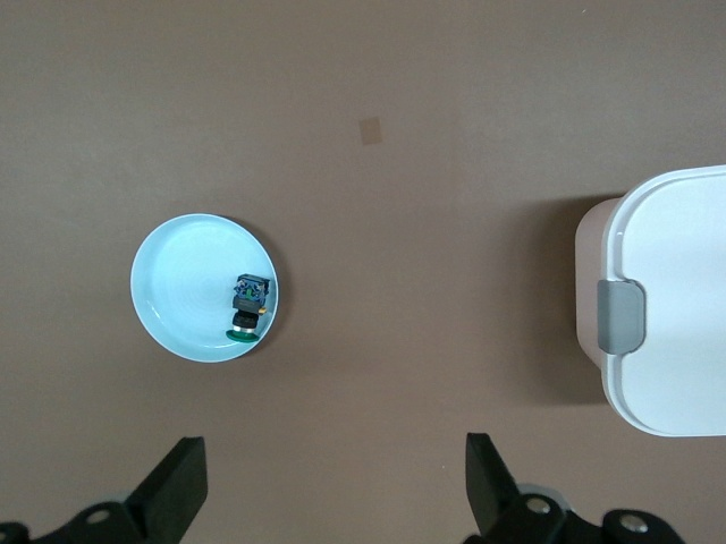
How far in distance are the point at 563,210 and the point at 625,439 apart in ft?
0.985

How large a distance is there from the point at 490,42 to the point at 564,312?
1.060 feet

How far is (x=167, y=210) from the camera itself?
540mm

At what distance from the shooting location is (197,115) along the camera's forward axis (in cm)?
52.0

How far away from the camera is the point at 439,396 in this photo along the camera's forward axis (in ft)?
1.818

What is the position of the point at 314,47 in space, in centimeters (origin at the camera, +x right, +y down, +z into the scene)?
(-5.9, -26.3, 50.0)

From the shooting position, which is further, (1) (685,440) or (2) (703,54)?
(1) (685,440)

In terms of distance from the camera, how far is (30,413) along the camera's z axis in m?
0.596

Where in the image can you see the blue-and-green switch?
(251, 304)

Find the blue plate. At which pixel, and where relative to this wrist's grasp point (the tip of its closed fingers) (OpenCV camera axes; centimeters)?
(171, 295), offset (-23.6, -3.9, 38.9)

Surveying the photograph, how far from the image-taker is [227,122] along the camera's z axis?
20.44 inches

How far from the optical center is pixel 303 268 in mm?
541

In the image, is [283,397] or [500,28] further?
[283,397]

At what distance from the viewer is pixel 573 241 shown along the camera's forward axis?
0.514 m

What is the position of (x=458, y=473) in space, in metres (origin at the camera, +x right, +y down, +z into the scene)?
(0.120, 0.255, 0.568)

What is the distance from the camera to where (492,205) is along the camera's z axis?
0.514 metres

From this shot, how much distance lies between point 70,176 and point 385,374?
46.4 cm

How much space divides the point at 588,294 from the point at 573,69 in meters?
0.254

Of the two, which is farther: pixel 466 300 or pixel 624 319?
pixel 466 300
